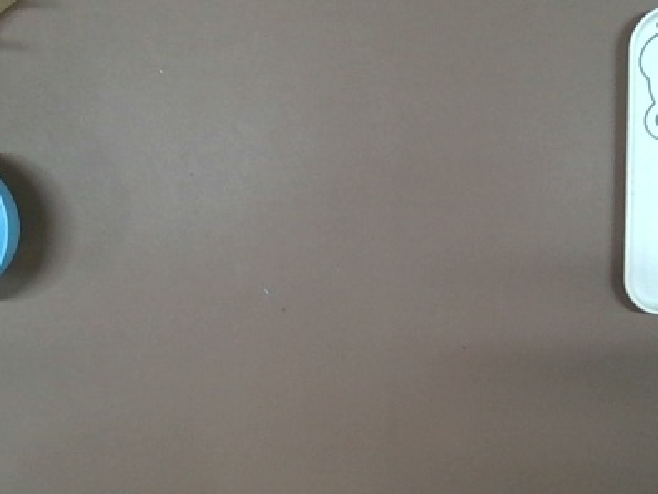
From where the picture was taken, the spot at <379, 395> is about 59.3 cm away.
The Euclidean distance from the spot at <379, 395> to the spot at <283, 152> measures 23.9 cm.
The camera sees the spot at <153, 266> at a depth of 60.4 cm.
